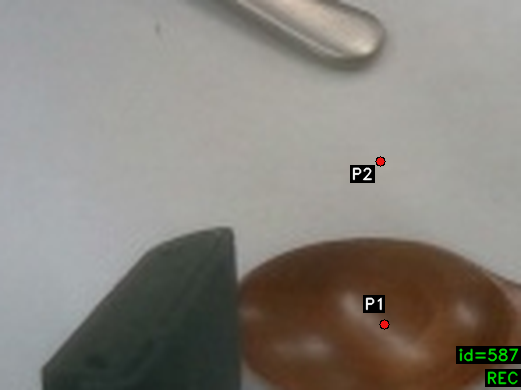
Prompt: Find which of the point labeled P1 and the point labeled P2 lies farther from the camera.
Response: The point labeled P2.

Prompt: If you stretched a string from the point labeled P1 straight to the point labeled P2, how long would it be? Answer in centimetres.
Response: Roughly 5.2 centimetres.

